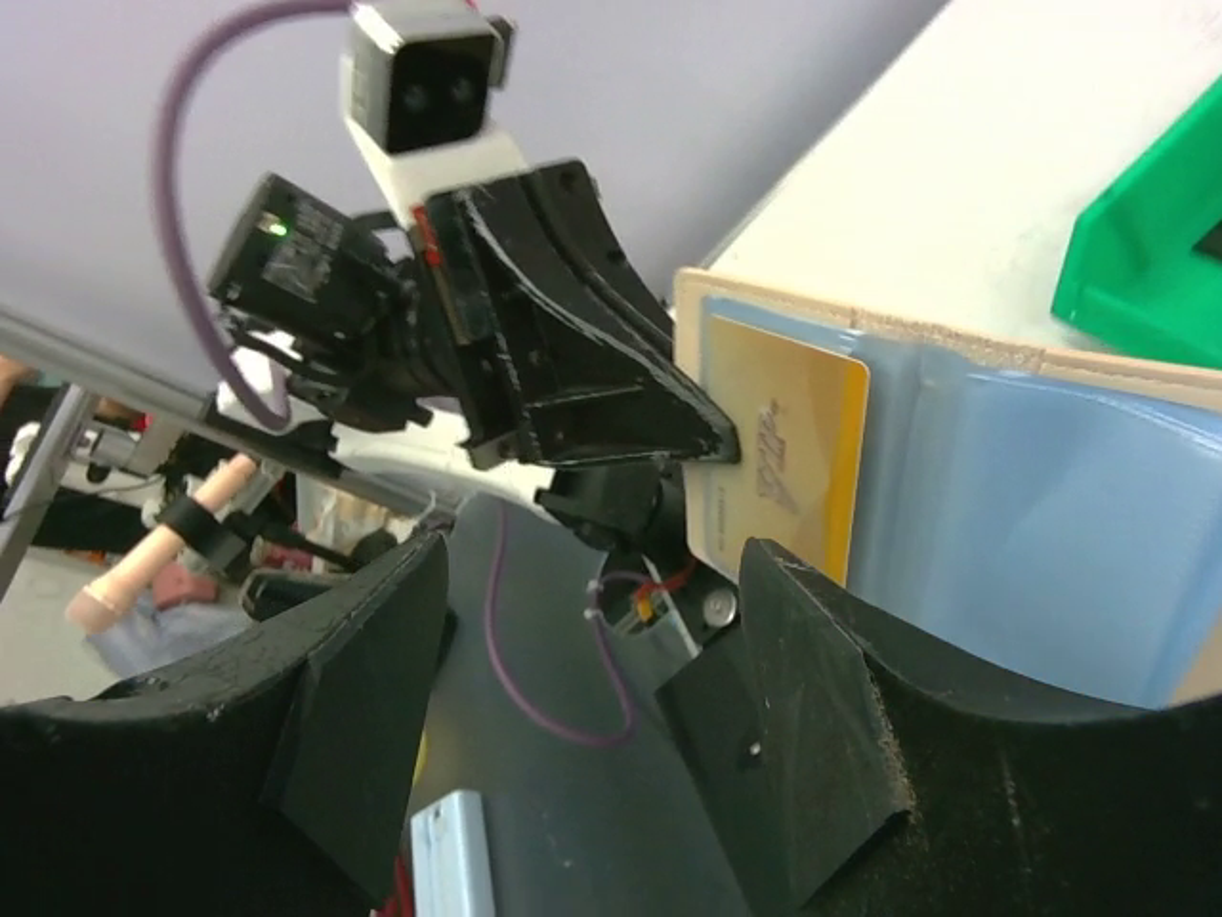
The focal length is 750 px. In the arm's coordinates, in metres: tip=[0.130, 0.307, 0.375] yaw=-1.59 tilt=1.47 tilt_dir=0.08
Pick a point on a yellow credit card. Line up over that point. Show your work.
Yellow credit card: pixel (785, 444)
Where the gripper would land: (1091, 776)
Offset right in the image ≈ 0.016 m, ignoring height (the point only appears left of the landing spot because of the viewpoint)
Offset up in the image ≈ 0.045 m
Image right, in the arm's axes = (cos(yaw), sin(yaw)) = (cos(-1.59), sin(-1.59)) = (-0.019, -1.000)
Image up, in the arm's axes = (-sin(yaw), cos(yaw)) = (1.000, -0.019)
Move = offset right × image right + offset up × image up = 0.016 × (-0.019, -1.000) + 0.045 × (1.000, -0.019) = (0.045, -0.017) m
New position = tip + move = (0.130, 0.307) + (0.045, -0.017) = (0.175, 0.290) m
Distance to move = √(0.045² + (-0.017)²) = 0.048 m
Lined up already (within 0.02 m)? 0.048 ≥ 0.02, so no
